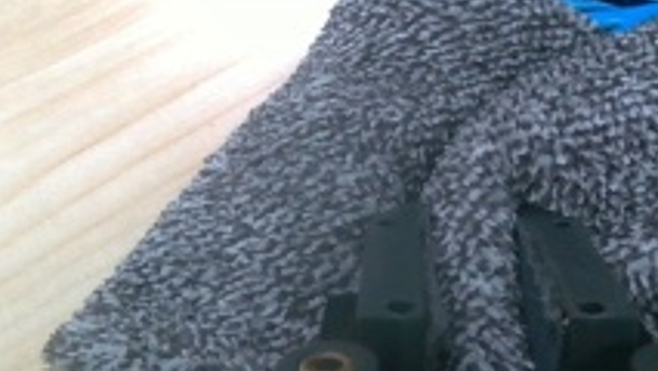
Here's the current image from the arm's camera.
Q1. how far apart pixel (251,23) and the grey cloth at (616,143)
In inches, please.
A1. 4.4in

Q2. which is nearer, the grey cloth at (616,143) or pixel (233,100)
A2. the grey cloth at (616,143)

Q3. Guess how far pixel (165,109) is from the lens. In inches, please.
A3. 6.4in

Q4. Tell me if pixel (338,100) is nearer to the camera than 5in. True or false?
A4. true

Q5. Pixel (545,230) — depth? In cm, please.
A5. 8.0cm

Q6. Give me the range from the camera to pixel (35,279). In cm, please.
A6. 14.3cm

